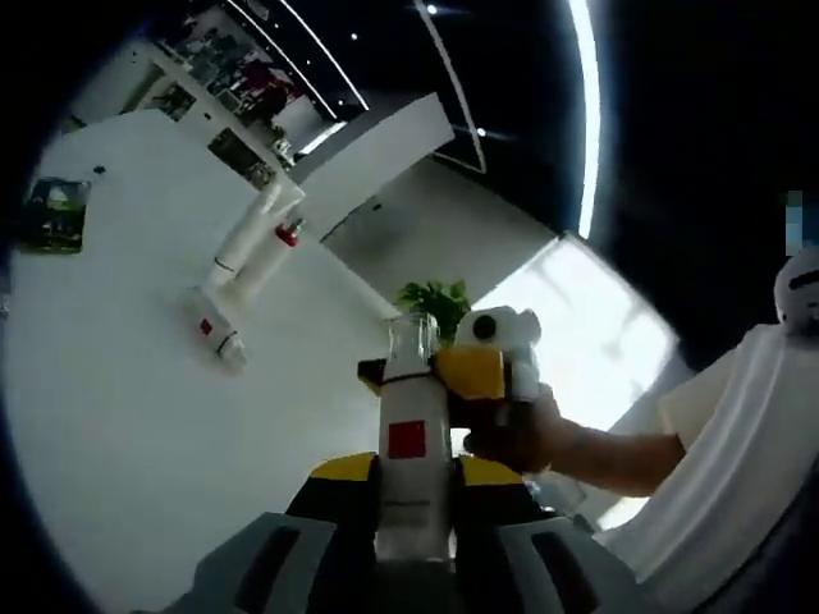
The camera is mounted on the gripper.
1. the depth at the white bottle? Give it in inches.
3.8
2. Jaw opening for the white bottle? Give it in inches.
1.1
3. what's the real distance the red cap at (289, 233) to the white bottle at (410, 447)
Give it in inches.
14.2
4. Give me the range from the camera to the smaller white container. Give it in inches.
9.6
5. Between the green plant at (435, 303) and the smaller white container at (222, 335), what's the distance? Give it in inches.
36.9
